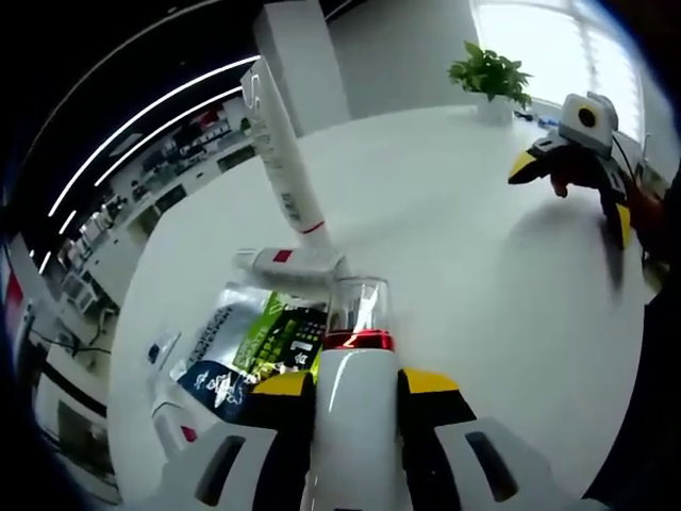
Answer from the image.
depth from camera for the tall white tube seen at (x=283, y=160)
Around 15.5 centimetres.
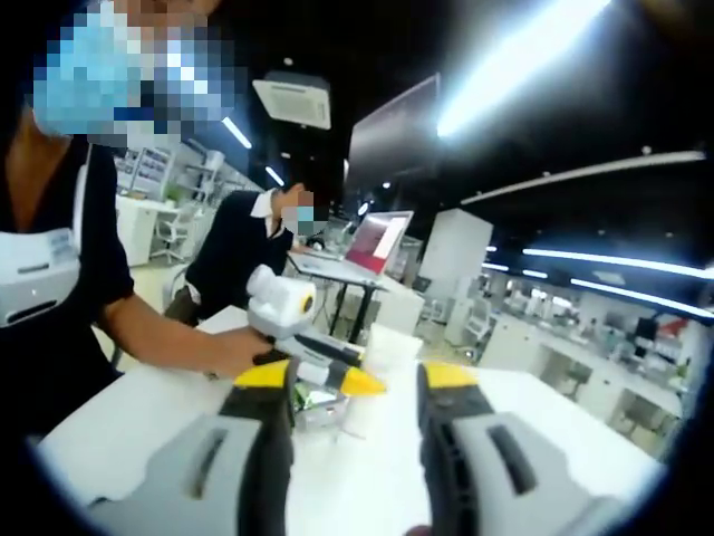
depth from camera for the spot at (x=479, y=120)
Around 195.0 centimetres.
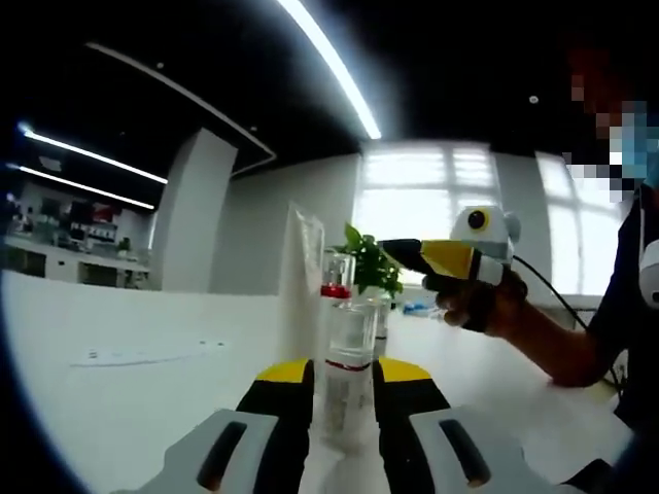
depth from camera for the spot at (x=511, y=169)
Around 184.3 centimetres.
